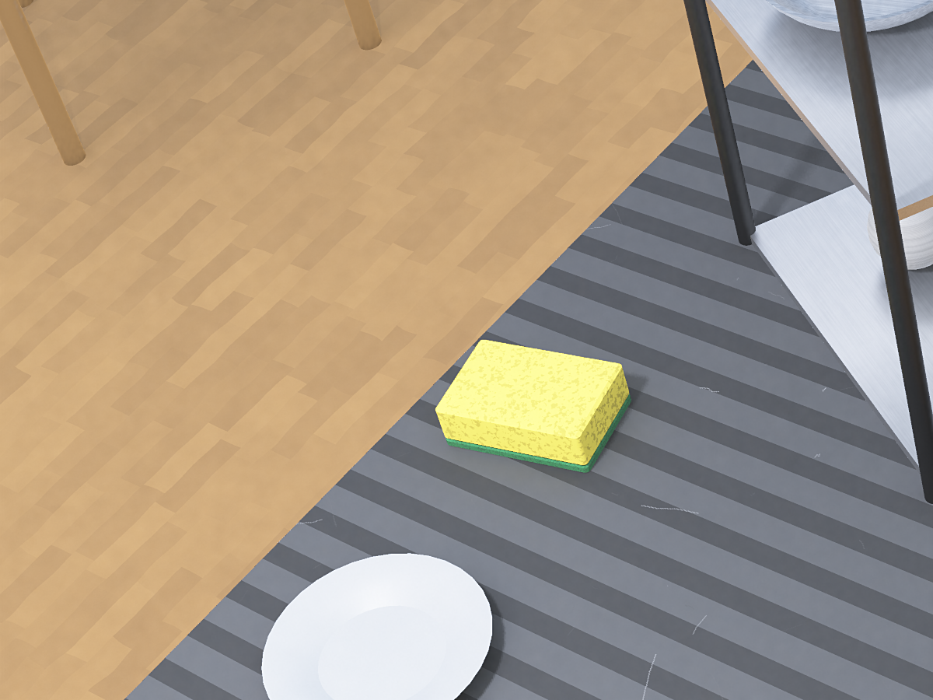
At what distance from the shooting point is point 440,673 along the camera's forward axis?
1.529 metres

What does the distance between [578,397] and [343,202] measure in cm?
129.0

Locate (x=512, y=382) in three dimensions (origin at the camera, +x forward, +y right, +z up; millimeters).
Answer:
(1656, 30, -21)

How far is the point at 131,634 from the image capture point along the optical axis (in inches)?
97.61

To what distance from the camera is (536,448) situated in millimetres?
1634

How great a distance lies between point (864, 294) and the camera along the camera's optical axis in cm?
167.5

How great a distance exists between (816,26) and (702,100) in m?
1.370

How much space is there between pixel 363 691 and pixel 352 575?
8.6 cm

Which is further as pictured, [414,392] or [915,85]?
[414,392]

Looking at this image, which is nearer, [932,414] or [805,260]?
[932,414]

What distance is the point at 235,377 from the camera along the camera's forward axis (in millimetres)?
2716

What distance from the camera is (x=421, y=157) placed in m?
2.915

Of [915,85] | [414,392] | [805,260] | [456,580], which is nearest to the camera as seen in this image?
[915,85]

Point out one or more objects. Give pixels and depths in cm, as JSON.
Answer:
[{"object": "sponge", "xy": [534, 405], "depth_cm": 163.6}]

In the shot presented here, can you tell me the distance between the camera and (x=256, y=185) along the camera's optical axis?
9.684 ft

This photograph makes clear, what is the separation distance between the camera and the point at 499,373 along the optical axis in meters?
1.665

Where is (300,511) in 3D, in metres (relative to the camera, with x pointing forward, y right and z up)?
(2.545, -0.164, -0.159)

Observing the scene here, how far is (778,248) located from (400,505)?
31.2 cm
